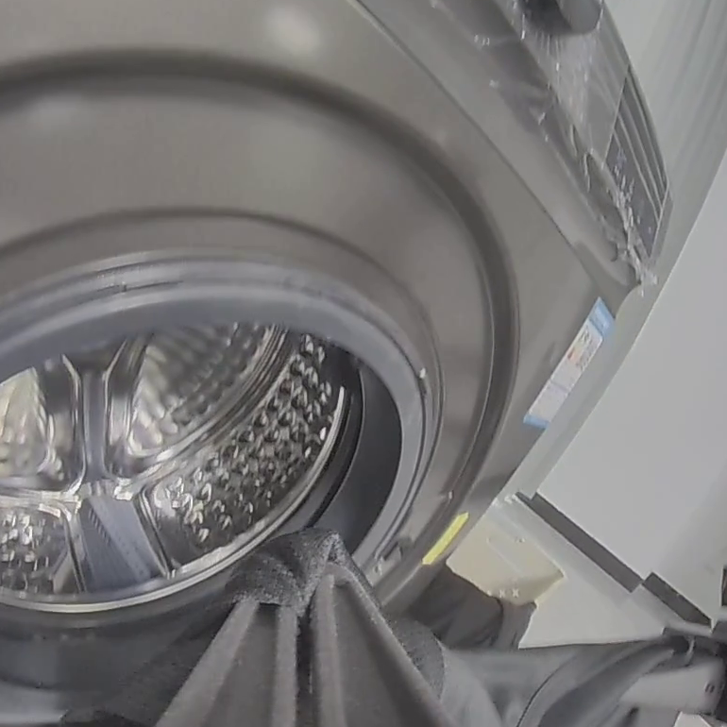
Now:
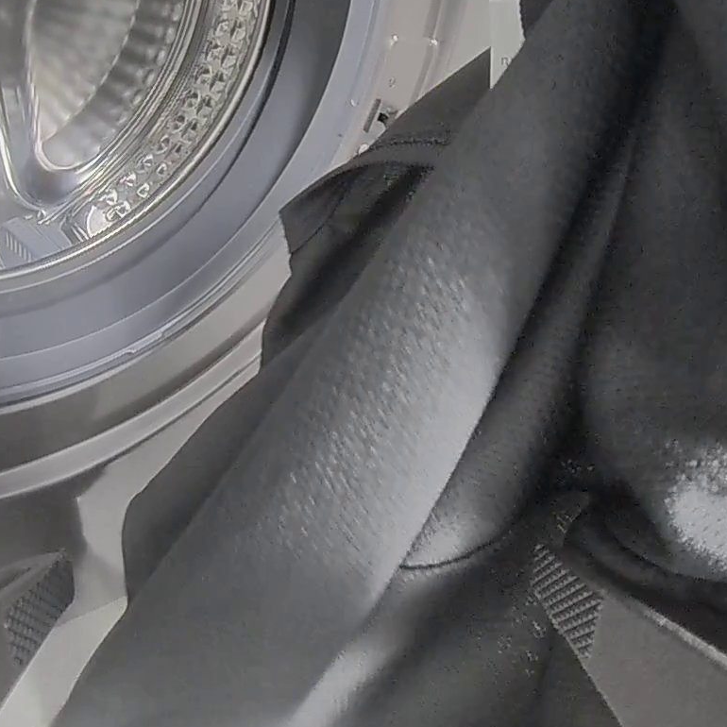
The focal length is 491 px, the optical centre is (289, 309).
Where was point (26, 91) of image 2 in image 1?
[130, 398]
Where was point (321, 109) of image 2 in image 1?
[352, 551]
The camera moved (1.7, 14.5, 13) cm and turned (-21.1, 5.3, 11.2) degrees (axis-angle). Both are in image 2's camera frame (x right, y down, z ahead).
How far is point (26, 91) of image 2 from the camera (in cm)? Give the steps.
In image 1: (130, 398)
Lens distortion: too large to triangulate
Estimated depth ~ 40.0 cm
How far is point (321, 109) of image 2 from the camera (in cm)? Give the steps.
In image 1: (352, 551)
Lens distortion: too large to triangulate
Estimated depth ~ 25.4 cm
